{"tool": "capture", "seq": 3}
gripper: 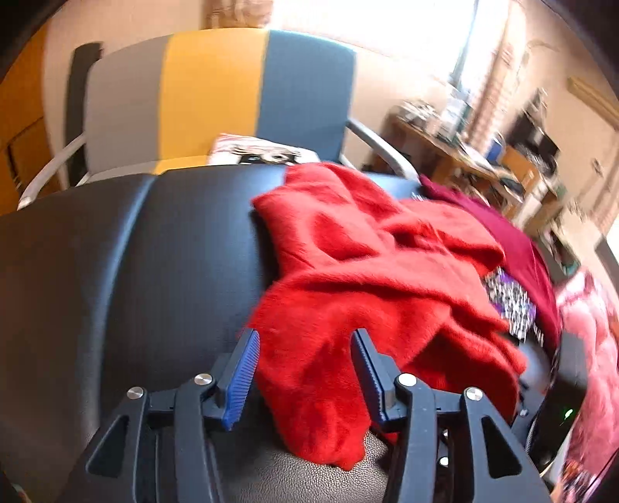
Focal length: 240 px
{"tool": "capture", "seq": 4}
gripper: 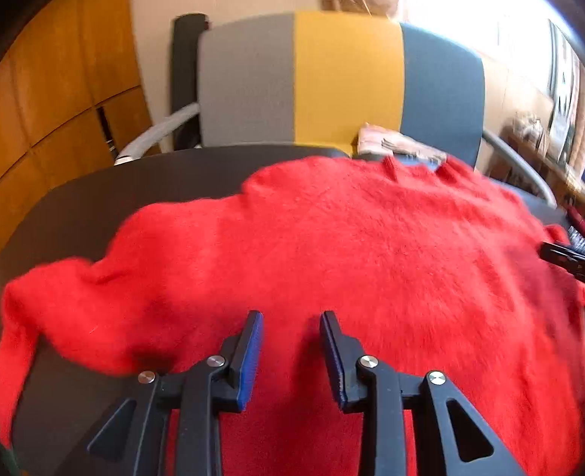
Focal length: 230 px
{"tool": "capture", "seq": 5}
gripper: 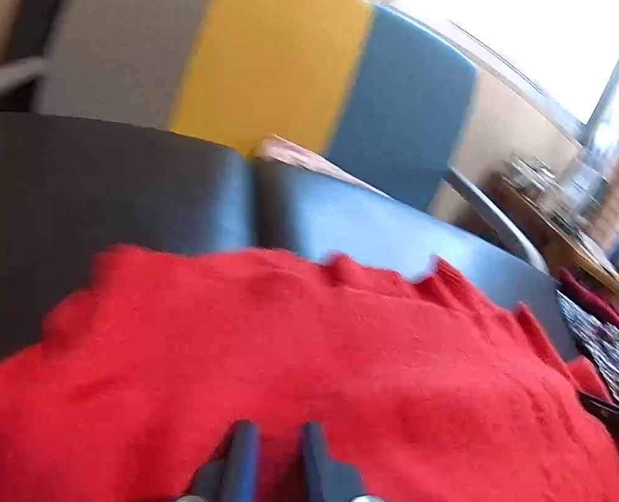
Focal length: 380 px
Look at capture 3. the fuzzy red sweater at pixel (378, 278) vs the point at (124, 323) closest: The fuzzy red sweater at pixel (378, 278).
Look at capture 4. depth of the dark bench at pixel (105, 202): 0.245 meters.
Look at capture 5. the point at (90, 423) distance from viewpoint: 0.096 meters.
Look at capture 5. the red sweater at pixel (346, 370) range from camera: 0.154 meters.
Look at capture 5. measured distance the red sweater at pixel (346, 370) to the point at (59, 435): 0.115 meters.
